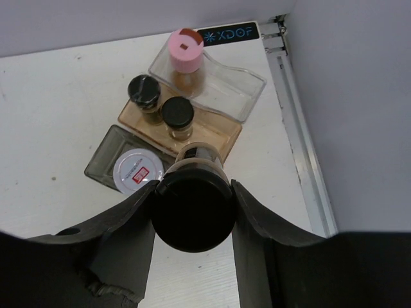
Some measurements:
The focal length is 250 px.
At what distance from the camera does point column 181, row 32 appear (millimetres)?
Around 326 millimeters.
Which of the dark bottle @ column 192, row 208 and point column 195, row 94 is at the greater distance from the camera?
Point column 195, row 94.
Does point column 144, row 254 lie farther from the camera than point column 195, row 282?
No.
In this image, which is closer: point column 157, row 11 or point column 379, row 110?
Point column 379, row 110.
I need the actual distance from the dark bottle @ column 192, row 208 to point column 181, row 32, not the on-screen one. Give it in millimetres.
Around 280 millimeters.
